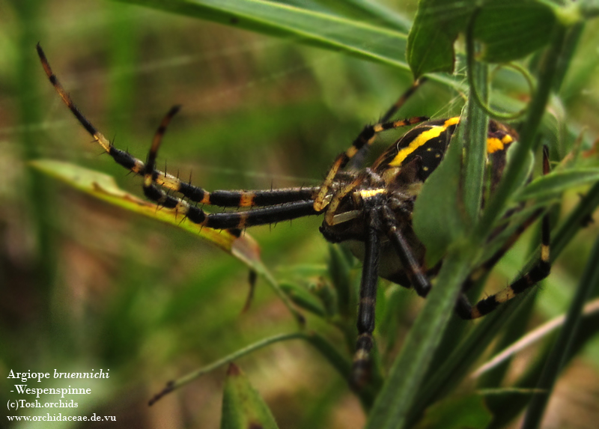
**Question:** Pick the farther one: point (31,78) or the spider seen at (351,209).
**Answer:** point (31,78)

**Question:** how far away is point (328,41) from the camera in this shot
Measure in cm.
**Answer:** 6.3

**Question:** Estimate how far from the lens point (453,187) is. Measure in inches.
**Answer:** 1.9

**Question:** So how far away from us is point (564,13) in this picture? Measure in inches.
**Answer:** 1.6

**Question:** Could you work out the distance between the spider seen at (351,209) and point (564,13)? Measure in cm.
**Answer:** 3.0

